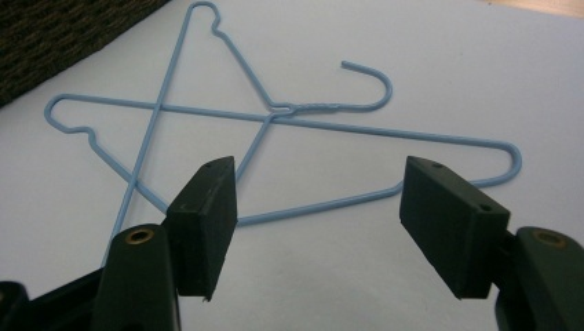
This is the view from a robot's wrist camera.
The distance between the lens and the point at (453, 54) is 10.3 inches.
The distance between the lens and the point at (350, 66) is 10.5 inches.
The distance between the lens and the point at (142, 90) is 11.2 inches.
The distance between the lens and the point at (178, 18) is 13.7 inches.
